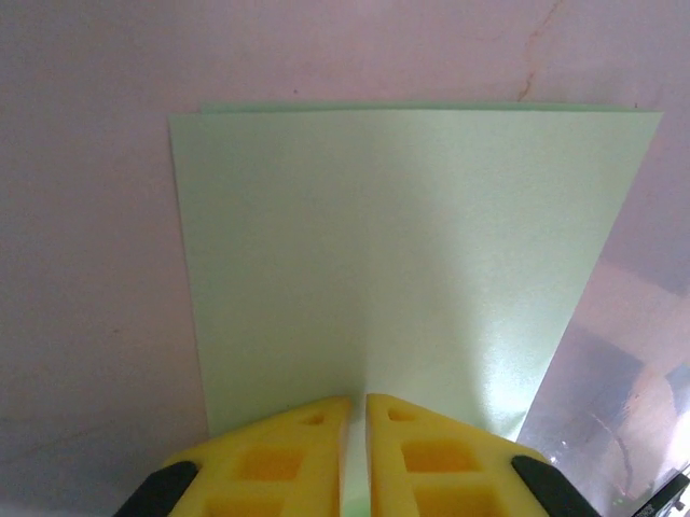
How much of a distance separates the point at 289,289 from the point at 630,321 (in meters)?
0.156

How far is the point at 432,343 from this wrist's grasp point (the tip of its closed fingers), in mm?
25

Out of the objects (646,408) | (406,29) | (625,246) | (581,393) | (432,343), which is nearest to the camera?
(406,29)

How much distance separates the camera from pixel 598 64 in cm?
8.9

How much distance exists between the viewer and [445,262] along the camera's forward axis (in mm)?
90

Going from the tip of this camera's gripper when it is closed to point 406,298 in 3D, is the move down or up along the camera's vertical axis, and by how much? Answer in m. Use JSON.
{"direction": "up", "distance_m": 0.026}

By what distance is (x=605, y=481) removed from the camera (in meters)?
0.266

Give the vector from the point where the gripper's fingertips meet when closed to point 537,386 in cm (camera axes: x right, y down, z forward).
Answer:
(6.4, 0.9, 5.1)

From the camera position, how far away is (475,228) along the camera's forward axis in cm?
9.1

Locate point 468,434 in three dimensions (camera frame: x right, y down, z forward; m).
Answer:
(0.021, 0.030, 0.071)

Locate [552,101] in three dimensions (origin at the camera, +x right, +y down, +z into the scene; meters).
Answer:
(0.042, -0.032, 0.086)

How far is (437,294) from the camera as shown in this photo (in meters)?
0.093

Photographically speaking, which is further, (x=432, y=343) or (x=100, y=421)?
(x=432, y=343)

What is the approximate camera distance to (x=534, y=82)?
0.266 ft

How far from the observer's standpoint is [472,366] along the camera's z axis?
115 mm

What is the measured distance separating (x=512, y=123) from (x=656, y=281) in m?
0.124

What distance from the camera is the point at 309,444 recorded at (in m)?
0.069

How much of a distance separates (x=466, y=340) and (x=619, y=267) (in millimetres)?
70

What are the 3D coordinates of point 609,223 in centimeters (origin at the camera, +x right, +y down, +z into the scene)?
(7.7, -1.0, 12.2)

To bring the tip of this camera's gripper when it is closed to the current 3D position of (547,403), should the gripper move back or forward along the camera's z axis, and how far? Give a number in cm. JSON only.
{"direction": "forward", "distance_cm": 6.3}

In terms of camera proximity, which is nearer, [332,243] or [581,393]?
[332,243]

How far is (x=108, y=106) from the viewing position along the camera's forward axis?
47 mm

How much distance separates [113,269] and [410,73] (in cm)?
5.2

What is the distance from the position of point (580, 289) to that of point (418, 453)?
0.087 m

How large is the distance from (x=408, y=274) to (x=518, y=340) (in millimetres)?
56

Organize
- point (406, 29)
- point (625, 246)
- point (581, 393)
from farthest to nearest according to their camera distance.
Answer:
1. point (581, 393)
2. point (625, 246)
3. point (406, 29)

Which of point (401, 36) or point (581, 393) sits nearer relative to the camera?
point (401, 36)
